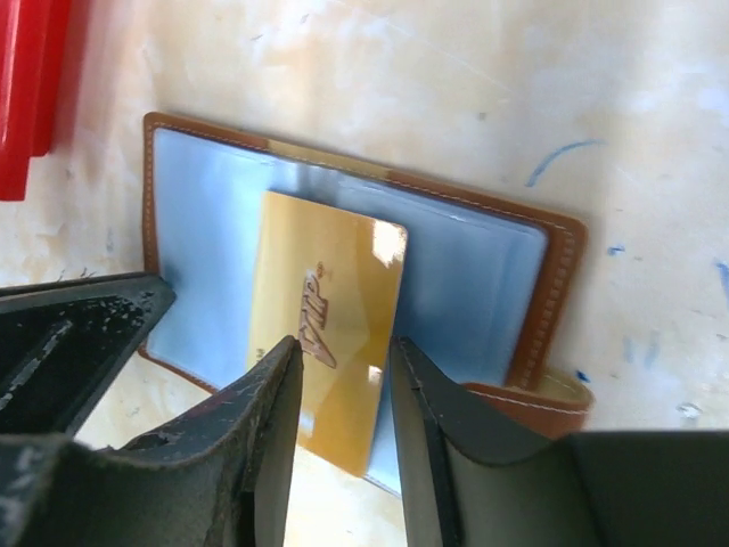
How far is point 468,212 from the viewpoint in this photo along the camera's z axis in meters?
0.14

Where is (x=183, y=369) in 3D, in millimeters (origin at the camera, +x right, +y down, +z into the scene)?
(-76, 40, 205)

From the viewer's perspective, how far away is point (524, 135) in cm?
13.1

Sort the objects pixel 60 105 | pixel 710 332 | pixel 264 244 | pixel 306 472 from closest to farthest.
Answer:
pixel 710 332 → pixel 264 244 → pixel 306 472 → pixel 60 105

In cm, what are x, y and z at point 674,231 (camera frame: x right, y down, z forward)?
(7.5, -1.0, 11.8)

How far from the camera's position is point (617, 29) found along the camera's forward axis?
0.383ft

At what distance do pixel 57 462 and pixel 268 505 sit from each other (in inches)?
2.46

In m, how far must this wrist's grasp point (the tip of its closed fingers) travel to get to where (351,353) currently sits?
0.006

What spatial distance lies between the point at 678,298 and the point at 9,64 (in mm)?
229

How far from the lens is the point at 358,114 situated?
0.15 m

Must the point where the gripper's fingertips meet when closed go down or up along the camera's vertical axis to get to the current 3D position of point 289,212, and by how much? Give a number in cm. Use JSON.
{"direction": "up", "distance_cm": 4.1}

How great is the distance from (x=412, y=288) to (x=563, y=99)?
0.06 meters

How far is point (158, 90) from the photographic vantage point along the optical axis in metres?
0.19

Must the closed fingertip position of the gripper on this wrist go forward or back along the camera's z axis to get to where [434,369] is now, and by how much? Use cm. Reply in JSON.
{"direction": "back", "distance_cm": 3.7}

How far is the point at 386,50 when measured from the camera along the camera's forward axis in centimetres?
14.4

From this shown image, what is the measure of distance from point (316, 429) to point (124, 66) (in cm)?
15.9

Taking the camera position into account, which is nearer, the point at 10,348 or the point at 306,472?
the point at 10,348

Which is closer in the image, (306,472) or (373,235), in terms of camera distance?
(373,235)

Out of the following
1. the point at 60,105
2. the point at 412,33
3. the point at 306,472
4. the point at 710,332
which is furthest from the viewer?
the point at 60,105

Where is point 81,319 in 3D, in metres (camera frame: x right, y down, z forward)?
(-0.097, 0.016, 0.167)

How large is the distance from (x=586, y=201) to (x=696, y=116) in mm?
30

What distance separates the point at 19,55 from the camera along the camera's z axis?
0.578ft

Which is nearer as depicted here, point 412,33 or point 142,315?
point 412,33

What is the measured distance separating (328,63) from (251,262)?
7.1 cm

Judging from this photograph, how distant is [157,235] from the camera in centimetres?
19.3

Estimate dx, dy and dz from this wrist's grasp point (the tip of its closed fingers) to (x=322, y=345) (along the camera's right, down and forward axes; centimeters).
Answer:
(-0.9, 0.2, 1.0)

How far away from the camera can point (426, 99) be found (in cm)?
14.1
